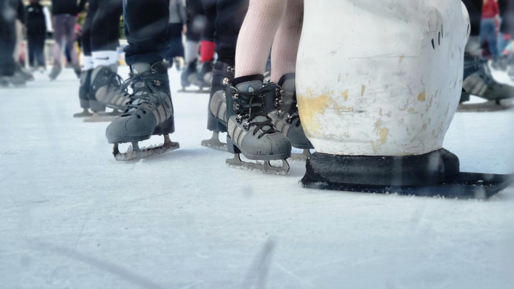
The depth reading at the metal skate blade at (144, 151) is 2.60 m.
